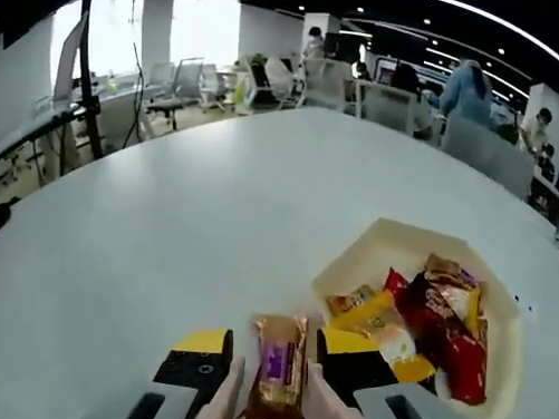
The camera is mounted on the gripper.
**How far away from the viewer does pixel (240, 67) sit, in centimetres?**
339.2 cm

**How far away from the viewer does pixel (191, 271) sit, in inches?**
7.3 in

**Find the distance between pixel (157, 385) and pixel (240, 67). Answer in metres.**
4.178 m

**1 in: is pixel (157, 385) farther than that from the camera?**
yes

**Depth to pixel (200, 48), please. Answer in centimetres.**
387.3 cm

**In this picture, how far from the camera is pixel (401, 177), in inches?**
15.5 in

